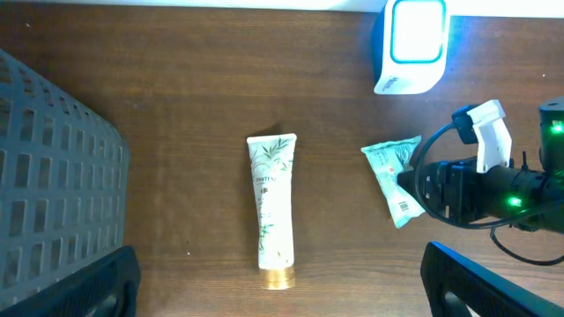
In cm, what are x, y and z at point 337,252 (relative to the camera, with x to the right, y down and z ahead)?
(8.1, 13.9, 42.5)

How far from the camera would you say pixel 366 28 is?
0.469 m

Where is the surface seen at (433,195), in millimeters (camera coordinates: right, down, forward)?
(176, 42, 334)

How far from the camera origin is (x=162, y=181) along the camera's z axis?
0.432 m

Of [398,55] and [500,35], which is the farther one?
[500,35]

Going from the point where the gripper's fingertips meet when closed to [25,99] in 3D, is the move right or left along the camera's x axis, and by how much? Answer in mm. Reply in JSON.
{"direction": "left", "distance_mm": 204}

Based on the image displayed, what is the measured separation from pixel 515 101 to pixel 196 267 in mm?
564

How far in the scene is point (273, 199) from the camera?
39.0 centimetres

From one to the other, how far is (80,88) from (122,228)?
231mm

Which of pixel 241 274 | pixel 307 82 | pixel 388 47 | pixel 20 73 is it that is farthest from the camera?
pixel 307 82

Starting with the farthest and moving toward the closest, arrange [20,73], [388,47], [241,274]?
[241,274] > [388,47] > [20,73]

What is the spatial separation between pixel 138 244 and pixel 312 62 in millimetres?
385

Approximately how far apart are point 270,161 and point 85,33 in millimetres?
373

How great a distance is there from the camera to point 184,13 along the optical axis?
0.467 metres

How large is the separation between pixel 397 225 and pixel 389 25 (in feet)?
0.937

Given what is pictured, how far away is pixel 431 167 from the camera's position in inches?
13.08

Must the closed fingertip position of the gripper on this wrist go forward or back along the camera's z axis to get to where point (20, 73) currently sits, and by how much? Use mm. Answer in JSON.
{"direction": "forward", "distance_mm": 134}

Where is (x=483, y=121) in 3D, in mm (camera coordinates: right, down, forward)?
(217, -40, 307)

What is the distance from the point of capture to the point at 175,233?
423 millimetres

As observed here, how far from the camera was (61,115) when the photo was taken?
26.9cm

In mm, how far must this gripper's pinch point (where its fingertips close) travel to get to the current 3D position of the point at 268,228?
293

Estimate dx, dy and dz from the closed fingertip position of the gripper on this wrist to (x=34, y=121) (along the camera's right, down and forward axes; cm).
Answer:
(-20.5, -6.4, 13.9)

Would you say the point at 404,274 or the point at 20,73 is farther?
the point at 404,274

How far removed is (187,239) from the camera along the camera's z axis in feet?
1.385

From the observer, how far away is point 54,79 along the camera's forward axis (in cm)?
44.8

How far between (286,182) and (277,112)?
0.385 ft

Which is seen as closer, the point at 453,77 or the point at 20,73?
the point at 20,73
